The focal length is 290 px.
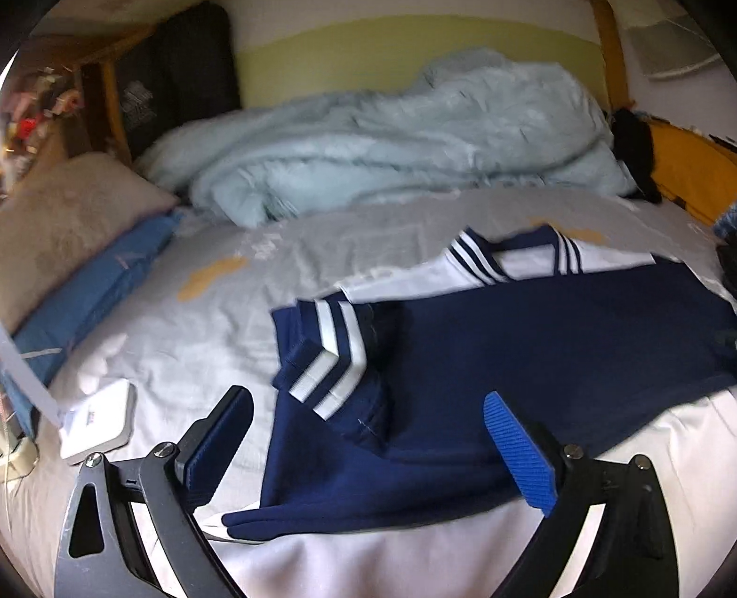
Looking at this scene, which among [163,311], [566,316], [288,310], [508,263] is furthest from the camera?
[163,311]

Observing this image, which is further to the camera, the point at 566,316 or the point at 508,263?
the point at 508,263

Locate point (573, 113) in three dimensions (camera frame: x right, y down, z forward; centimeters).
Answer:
(47.8, -43.7, 44.0)

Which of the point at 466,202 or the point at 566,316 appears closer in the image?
the point at 566,316

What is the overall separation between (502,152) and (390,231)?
0.311m

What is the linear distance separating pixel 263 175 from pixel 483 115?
52.0 centimetres

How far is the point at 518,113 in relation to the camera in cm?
49.2

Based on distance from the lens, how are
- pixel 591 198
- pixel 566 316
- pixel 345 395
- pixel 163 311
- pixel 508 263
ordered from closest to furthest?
pixel 345 395
pixel 566 316
pixel 508 263
pixel 163 311
pixel 591 198

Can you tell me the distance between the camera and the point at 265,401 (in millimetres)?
219

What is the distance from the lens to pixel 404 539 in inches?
4.07

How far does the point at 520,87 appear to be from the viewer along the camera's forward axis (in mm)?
470

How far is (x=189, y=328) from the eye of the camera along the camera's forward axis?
323 mm

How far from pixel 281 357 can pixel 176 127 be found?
3.274 feet

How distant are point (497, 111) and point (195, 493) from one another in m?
0.769

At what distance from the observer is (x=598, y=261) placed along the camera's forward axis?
28.2 centimetres

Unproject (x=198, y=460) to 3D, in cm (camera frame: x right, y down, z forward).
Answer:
(-4.9, 4.6, 6.3)

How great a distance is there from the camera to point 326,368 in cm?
19.0

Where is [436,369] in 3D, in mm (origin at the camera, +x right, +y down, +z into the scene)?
(52, 54, 212)

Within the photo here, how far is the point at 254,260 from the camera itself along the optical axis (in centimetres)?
46.0

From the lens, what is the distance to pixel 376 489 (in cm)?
13.1

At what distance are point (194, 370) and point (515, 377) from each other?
299mm

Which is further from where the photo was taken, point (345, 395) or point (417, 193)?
point (417, 193)

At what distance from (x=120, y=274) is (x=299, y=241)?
0.434m
